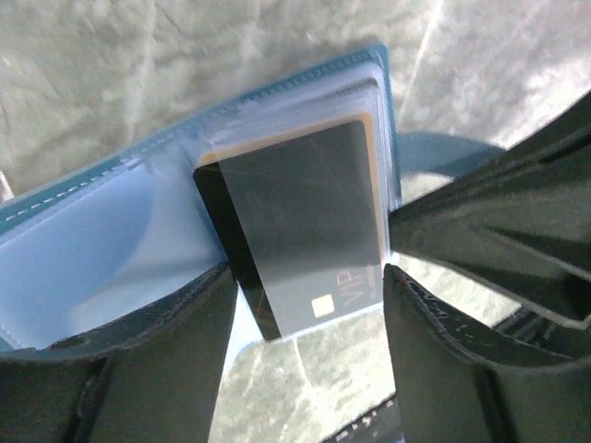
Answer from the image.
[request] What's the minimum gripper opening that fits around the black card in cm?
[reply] 5.6
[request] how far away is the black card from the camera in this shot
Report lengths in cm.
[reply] 12.8
